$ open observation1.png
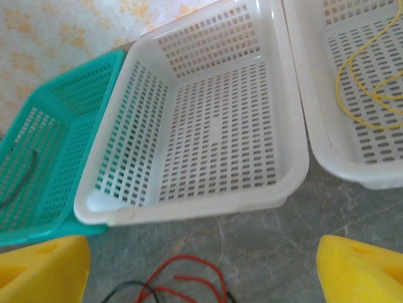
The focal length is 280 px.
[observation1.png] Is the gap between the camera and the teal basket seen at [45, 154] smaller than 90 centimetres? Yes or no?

yes

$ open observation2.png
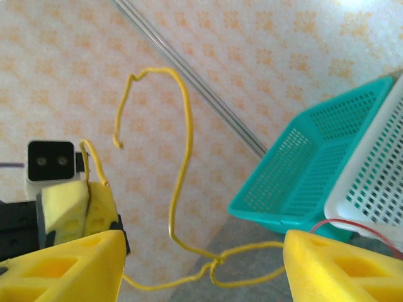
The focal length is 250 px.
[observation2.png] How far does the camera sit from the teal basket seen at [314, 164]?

61.8 centimetres

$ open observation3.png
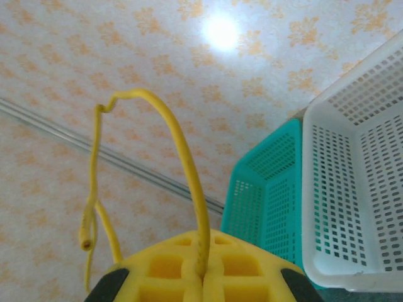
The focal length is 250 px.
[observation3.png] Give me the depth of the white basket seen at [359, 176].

43.3 centimetres

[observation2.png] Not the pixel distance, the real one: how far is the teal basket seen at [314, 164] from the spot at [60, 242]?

58.5 centimetres

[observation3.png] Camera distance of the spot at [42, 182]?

71.6 centimetres

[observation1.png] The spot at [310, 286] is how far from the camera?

26.5 centimetres

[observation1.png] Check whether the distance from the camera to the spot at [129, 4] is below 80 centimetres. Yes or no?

yes

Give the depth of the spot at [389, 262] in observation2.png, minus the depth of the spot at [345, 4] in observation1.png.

-33.4 centimetres

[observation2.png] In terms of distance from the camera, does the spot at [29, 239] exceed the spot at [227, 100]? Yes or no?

no

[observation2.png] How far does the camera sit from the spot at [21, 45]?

70.6 centimetres

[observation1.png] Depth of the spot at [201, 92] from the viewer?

48.8 centimetres

